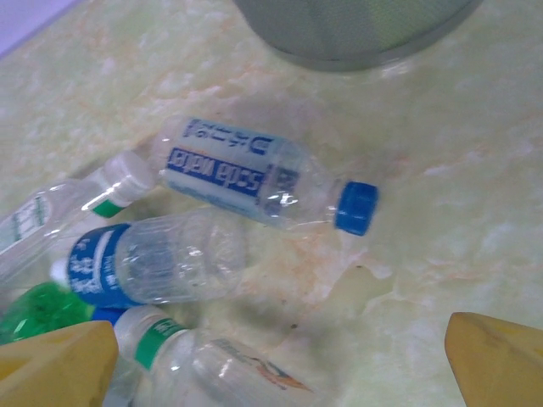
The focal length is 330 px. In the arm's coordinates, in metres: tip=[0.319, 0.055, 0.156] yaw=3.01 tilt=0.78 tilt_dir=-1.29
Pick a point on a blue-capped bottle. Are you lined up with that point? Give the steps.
Blue-capped bottle: at (245, 173)
Going straight down, the gripper lands at: (360, 308)
Gap right in the image ≈ -0.053 m
Gap up in the image ≈ 0.084 m
Image right, in the arm's axes = (cos(yaw), sin(yaw)) = (cos(3.01), sin(3.01)) = (-0.991, 0.131)
Image up, in the arm's axes = (-sin(yaw), cos(yaw)) = (-0.131, -0.991)
Move = gap right × image right + gap up × image up = -0.053 × (-0.991, 0.131) + 0.084 × (-0.131, -0.991) = (0.042, -0.090) m
Goal = tip + move = (0.319, 0.055) + (0.042, -0.090) = (0.361, -0.035) m
Length of the move = √(0.042² + (-0.090)²) = 0.099 m
Lined up (within 0.02 m)? 0.099 ≥ 0.02, so no
